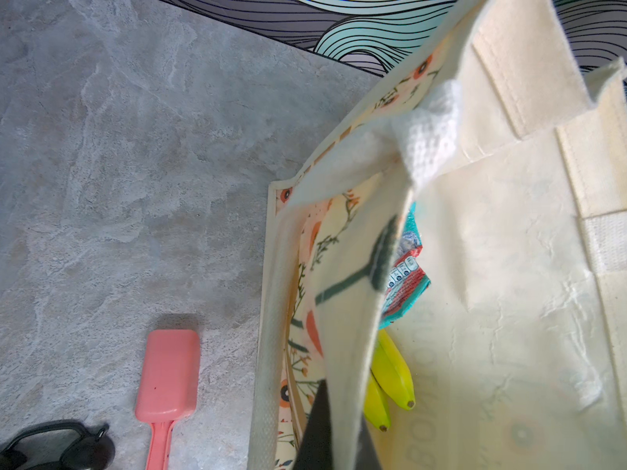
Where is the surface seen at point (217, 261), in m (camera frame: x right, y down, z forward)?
(-0.114, 0.031, 0.326)

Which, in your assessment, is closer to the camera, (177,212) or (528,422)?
(528,422)

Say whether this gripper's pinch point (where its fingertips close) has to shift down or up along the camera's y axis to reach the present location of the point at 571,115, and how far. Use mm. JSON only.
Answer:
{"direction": "up", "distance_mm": 108}

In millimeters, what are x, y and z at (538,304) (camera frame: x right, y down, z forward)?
(198, 57, 215)

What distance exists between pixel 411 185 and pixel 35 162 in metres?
0.407

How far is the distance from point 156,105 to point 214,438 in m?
0.378

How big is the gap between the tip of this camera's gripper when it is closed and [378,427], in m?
0.189

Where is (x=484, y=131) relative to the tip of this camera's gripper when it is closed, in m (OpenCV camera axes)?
(0.099, -0.112, 0.062)

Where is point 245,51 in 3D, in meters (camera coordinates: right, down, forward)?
(-0.106, -0.271, 0.434)

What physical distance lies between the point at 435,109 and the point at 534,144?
0.541 ft

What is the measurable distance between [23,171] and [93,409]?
0.240 metres

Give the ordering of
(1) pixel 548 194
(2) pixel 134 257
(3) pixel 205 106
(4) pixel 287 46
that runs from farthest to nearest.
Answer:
1. (4) pixel 287 46
2. (3) pixel 205 106
3. (2) pixel 134 257
4. (1) pixel 548 194

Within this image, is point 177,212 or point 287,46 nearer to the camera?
point 177,212

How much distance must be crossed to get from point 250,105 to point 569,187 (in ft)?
1.275

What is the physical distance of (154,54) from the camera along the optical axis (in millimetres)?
385

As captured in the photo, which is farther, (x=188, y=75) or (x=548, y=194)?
(x=188, y=75)

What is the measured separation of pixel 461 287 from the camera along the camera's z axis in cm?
25.9

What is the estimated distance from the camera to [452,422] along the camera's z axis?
22.8 centimetres

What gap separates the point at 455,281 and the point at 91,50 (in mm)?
511

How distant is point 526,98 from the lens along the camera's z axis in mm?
126

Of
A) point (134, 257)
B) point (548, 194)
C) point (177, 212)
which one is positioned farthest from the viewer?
point (177, 212)

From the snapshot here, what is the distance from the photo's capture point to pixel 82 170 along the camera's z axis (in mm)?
316

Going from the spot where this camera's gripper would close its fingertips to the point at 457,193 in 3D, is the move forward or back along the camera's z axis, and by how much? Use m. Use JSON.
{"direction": "forward", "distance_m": 0.144}

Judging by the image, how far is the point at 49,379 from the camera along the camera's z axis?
0.838 feet

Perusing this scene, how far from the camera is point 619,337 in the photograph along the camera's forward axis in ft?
0.573

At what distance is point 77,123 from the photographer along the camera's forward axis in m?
0.330

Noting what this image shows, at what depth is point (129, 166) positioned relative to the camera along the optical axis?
0.331 metres
